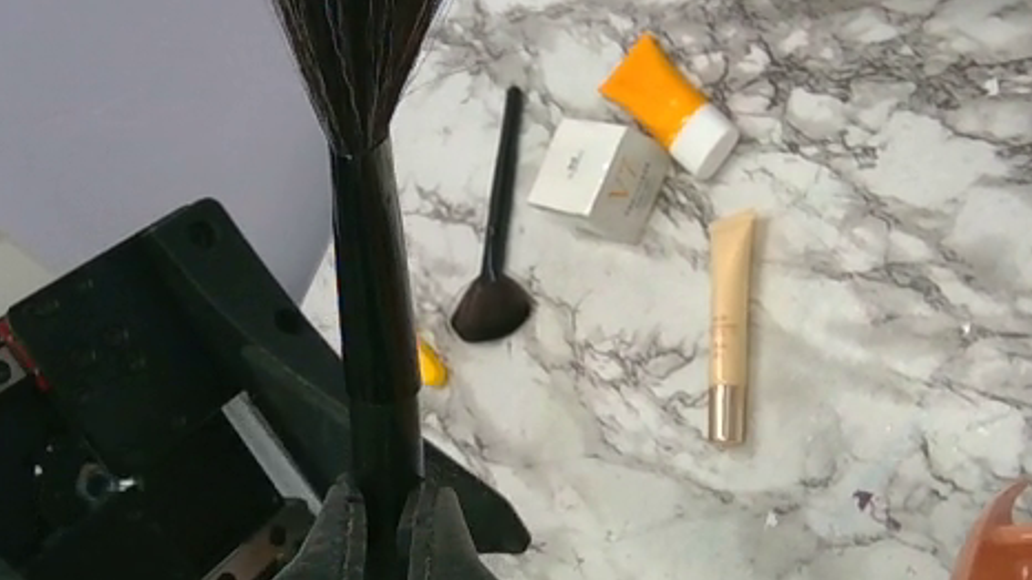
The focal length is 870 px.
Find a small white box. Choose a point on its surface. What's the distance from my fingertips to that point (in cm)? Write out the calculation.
Where the fingertips would meet: at (406, 505), depth ≈ 14.9 cm
Small white box: at (603, 169), depth ≈ 49.3 cm
Forward = object depth − fingertip depth = 49.3 − 14.9 = 34.4 cm
Right of the fingertips ≈ 9.8 cm
Down from the fingertips ≈ -14.6 cm
Total distance = √(forward² + right² + down²) = √(34.4² + 9.8² + (-14.6)²) = 38.6 cm
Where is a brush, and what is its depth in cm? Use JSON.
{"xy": [494, 306], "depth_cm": 59.2}
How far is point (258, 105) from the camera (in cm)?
74.4
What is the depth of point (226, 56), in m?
0.711
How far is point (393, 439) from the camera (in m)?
0.139
